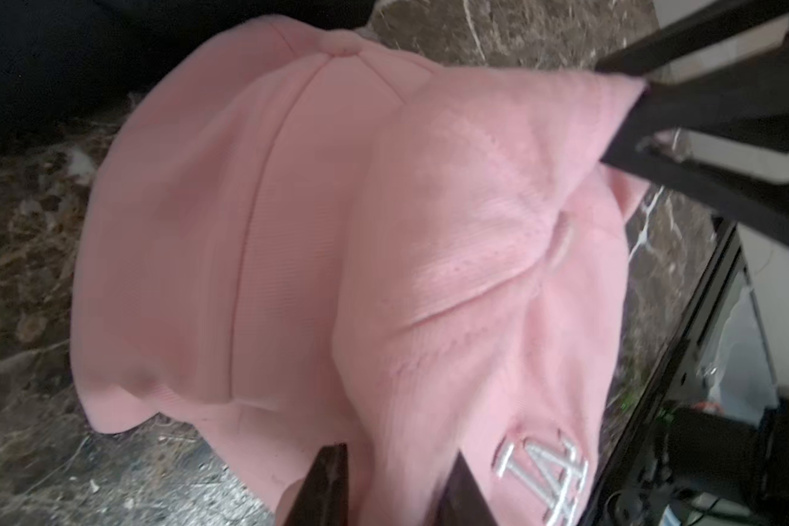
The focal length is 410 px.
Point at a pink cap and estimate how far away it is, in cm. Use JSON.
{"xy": [313, 181], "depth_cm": 10.9}
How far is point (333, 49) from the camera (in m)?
0.14
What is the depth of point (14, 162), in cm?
13.5
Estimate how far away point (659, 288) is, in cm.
39.9
